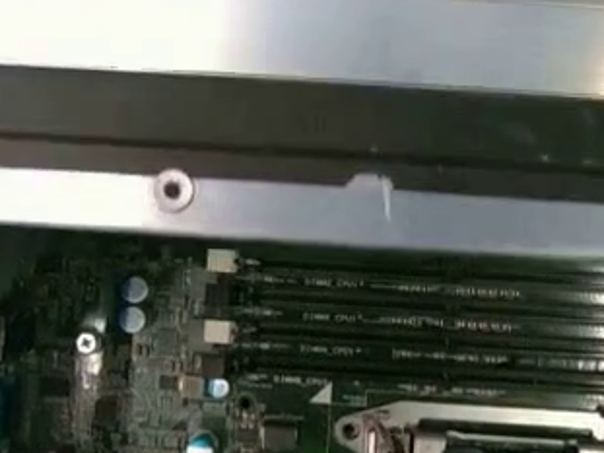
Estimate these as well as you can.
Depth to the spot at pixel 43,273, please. Close to 238 millimeters.
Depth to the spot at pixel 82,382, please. Close to 237 millimeters.
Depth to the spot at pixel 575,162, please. Close to 89 millimeters.
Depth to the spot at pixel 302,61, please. Close to 267 millimeters.
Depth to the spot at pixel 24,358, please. Close to 236 millimeters.
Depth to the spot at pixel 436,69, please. Close to 269 millimeters.
